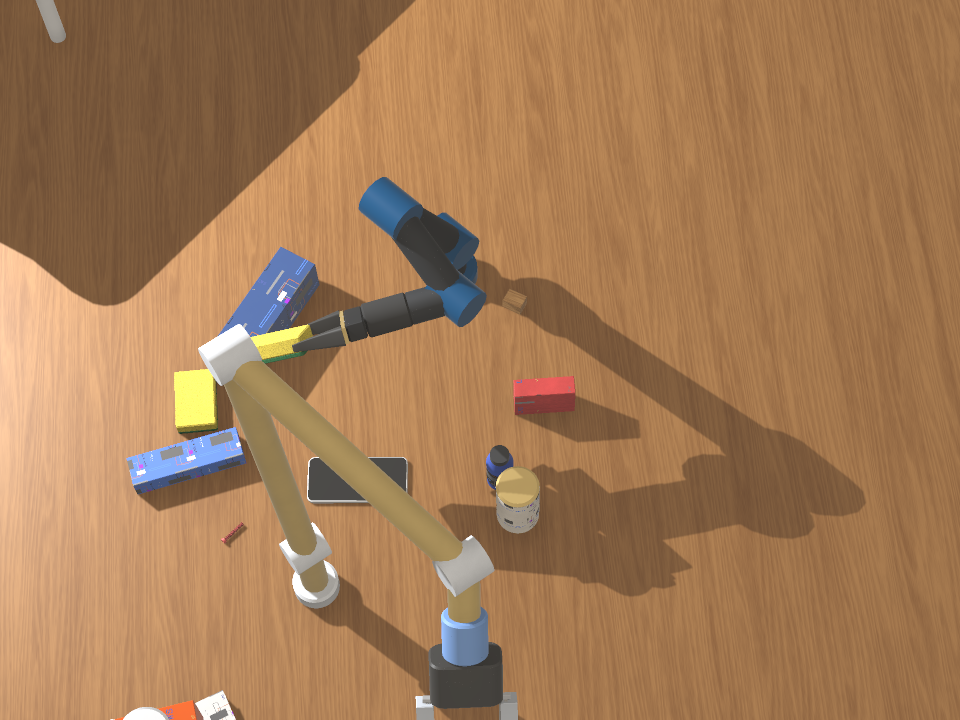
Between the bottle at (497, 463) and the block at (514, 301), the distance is 32 cm.
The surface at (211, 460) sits 297 cm from the camera.
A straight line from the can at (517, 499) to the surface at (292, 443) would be 40 cm long.
